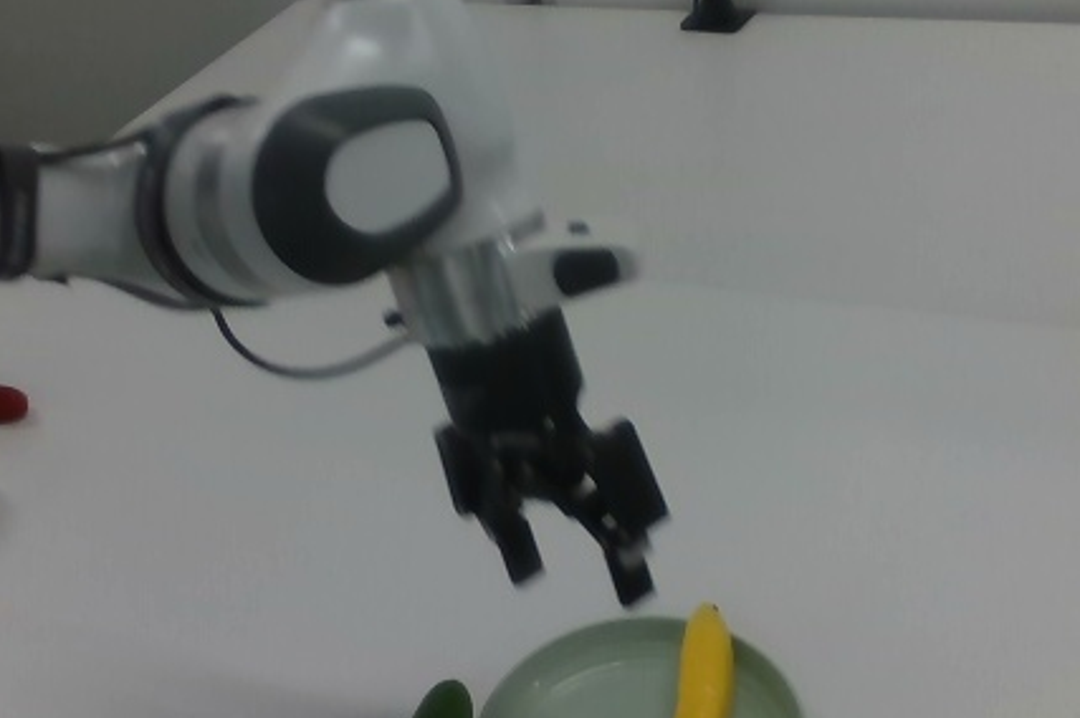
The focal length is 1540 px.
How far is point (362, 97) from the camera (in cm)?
68.9
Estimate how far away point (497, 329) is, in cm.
77.2
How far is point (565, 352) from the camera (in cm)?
79.1
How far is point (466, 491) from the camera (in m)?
0.870
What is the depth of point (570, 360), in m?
0.794
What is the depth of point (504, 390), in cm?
77.4
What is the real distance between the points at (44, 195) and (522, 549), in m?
0.334
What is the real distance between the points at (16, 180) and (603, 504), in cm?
33.2
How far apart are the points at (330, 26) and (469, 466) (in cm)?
27.4
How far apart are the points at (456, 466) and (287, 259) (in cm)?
22.6
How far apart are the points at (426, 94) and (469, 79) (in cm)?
2.8
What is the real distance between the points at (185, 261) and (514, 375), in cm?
17.2
